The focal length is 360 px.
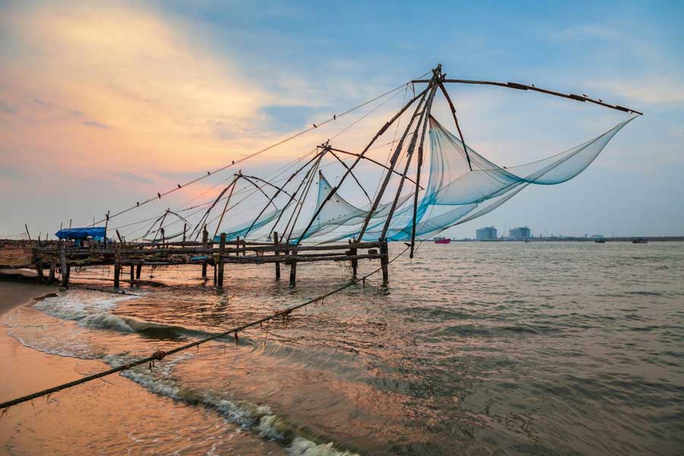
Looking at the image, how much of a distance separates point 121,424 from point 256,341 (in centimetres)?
301

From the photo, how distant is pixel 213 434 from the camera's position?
3340 mm

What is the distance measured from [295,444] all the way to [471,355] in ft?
11.3

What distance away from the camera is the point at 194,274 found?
22.5 meters

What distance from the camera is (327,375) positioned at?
4840 millimetres

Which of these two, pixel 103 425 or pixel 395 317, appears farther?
pixel 395 317

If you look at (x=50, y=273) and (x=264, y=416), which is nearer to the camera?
(x=264, y=416)

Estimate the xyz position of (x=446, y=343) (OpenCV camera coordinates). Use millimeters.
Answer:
(1831, 2030, 6270)

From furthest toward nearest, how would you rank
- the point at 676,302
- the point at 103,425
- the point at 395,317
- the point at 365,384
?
the point at 676,302, the point at 395,317, the point at 365,384, the point at 103,425

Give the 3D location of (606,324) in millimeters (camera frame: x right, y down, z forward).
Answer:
(5663, 2072, 7652)

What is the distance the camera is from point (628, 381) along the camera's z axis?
15.2ft

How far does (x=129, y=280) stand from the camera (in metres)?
16.9

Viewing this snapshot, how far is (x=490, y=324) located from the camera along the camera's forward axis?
7.62 m

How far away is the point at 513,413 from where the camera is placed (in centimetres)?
377

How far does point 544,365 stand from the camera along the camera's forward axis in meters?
5.14

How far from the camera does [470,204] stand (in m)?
9.12

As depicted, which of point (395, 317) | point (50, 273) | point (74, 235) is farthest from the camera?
point (74, 235)

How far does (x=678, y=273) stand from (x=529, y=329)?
59.2 feet

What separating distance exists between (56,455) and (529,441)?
4107 millimetres

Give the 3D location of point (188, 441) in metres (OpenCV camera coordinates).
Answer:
(-1.38, 1.92, 3.21)

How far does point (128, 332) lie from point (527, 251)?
6087cm

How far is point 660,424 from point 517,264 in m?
26.0

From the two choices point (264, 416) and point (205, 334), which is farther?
point (205, 334)
